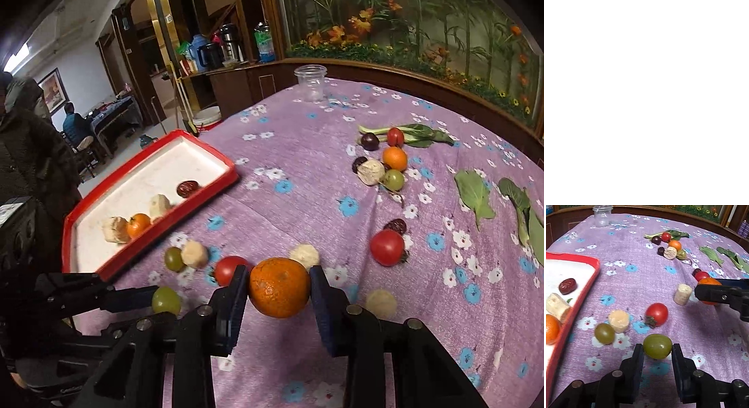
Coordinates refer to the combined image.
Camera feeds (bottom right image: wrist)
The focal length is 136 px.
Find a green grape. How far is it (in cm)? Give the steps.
Position in the image: (657, 346)
Opposite edges: (657, 333), (657, 359)
Span in the image = 359 - 333 = 26 px
Physical span ≈ 2.3 cm
Depth = focal length × physical span / span in the image = 136 × 2.3 / 26 = 12.0 cm
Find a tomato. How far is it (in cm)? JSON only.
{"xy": [656, 314], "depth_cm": 17.1}
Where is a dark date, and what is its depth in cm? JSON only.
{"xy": [567, 285], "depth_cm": 17.0}
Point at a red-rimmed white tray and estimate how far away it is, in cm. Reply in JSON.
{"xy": [575, 269], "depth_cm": 21.8}
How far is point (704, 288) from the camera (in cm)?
13.7
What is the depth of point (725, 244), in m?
0.56
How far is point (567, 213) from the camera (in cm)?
80.9
